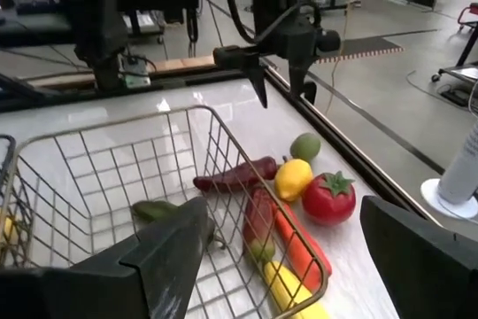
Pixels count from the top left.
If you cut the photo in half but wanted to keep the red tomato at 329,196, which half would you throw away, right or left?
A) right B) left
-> B) left
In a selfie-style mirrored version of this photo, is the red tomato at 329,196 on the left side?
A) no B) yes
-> B) yes
